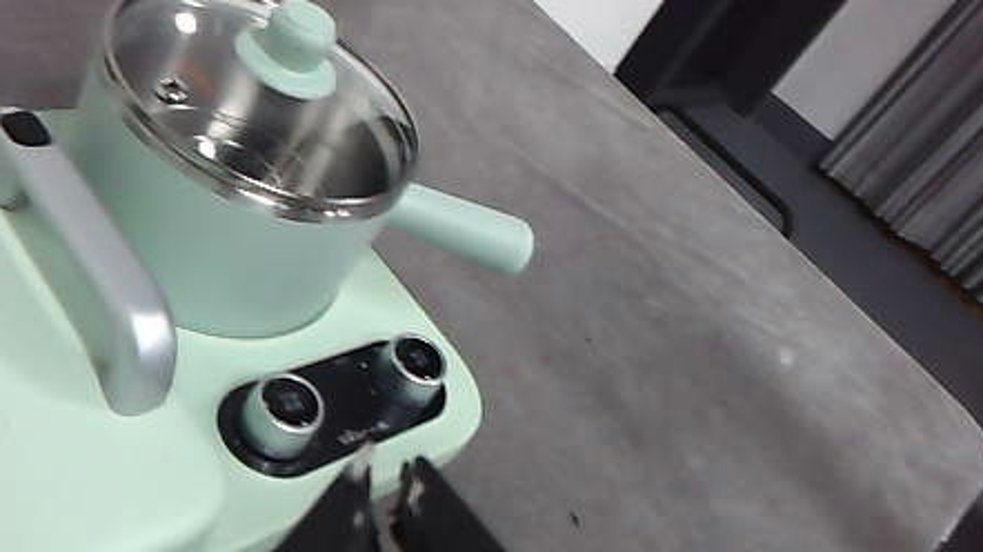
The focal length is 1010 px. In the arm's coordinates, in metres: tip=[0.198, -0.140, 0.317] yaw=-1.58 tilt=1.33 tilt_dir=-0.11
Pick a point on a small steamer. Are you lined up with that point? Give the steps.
Small steamer: pixel (243, 192)
Spot straight below the gripper: below the picture
Gap right in the picture ≈ -0.007 m
Gap up in the picture ≈ 0.266 m
Picture right, in the arm's axes = (cos(yaw), sin(yaw)) = (cos(-1.58), sin(-1.58)) = (-0.009, -1.000)
Picture up, in the arm's axes = (-sin(yaw), cos(yaw)) = (1.000, -0.009)
Move = gap right × picture right + gap up × picture up = -0.007 × (-0.009, -1.000) + 0.266 × (1.000, -0.009) = (0.266, 0.005) m
Goal = tip + move = (0.198, -0.140) + (0.266, 0.005) = (0.464, -0.135) m
Distance to move = √(0.266² + 0.005²) = 0.266 m
Lined up (within 0.02 m)? 0.266 ≥ 0.02, so no
